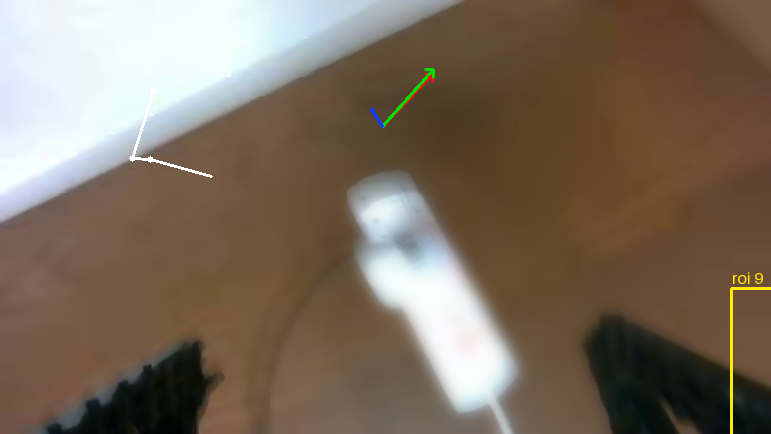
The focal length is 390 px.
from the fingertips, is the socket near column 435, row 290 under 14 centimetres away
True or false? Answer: False.
